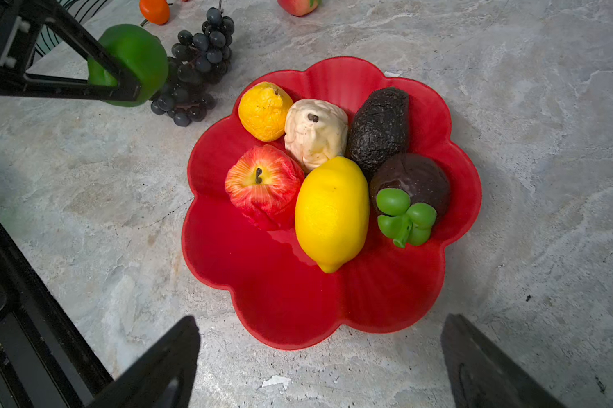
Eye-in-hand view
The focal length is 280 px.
> Sideways adjustment for the wrinkled lemon seen at [266, 102]?
A: 5.0cm to the left
B: 5.0cm to the right
A
> What about the red apple seen at [266, 177], within 6cm of the jaw tips?
A: Yes
B: No
B
> Horizontal alignment with the fruit bowl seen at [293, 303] requires moving which way, left or right?
A: left
B: right
A
> Along the tool's pointing axis, how far past the tip is the wrinkled lemon seen at [266, 102]?
A: 56.3cm
B: 33.7cm
C: 20.2cm
C
> Using the camera on the wrist, should the hand be nudged up or down to point right at the wrinkled lemon seen at [266, 102]?
A: down
B: up
B
